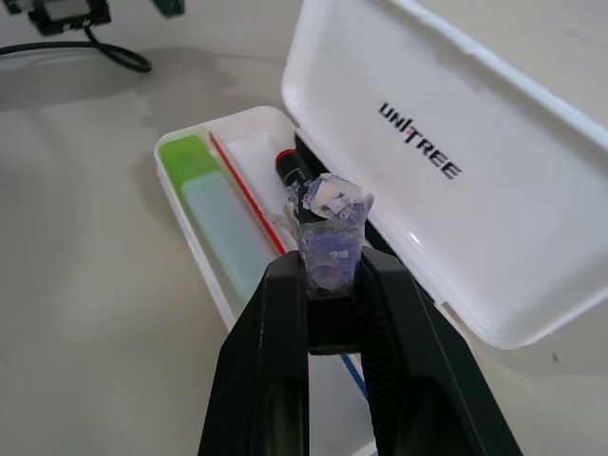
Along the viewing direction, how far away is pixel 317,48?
roughly 20.5cm
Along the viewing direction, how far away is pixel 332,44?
roughly 19.4cm
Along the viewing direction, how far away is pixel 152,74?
roughly 28.6cm
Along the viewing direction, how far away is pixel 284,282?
roughly 7.5cm
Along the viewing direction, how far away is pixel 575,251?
roughly 12.0cm
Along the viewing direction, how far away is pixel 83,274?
roughly 18.6cm
